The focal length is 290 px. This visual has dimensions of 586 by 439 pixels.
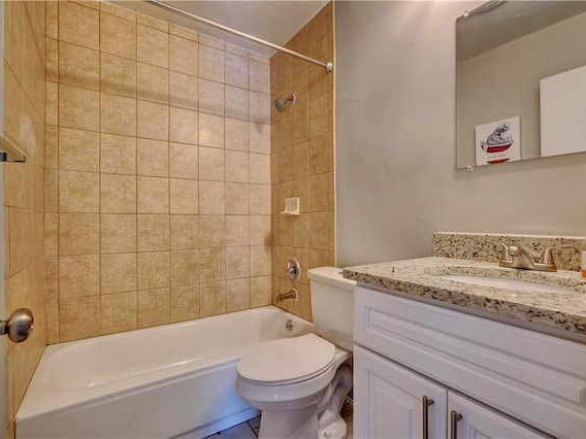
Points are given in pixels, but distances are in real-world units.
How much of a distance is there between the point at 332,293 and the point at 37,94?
174 cm

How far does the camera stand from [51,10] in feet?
5.19

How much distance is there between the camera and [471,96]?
114cm

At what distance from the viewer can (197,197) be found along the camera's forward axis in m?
2.01

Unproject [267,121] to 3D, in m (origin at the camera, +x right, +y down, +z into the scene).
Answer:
(-0.21, -0.80, 2.30)

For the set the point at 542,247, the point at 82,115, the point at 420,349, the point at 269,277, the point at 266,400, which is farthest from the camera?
the point at 269,277

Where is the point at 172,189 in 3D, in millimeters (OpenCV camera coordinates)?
(-813, -206, 1922)

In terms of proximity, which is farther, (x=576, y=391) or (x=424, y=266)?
(x=424, y=266)

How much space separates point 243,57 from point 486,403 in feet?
7.91

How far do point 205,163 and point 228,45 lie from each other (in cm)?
91

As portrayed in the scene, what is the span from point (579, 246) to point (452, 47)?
888 millimetres

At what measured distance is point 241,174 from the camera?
7.17ft

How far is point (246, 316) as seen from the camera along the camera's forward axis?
2.14 m

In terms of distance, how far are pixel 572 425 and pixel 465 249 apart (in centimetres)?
70

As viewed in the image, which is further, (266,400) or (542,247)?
(266,400)

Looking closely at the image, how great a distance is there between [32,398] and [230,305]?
116cm

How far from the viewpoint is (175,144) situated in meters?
1.93

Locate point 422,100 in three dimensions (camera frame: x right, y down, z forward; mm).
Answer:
(591, -544, 1304)

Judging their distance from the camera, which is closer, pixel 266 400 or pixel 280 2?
pixel 266 400

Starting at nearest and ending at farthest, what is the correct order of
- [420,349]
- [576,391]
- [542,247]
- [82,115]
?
[576,391], [420,349], [542,247], [82,115]

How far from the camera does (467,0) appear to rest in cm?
114

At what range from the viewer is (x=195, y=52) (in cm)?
200

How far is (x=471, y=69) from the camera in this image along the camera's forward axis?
1.14 meters
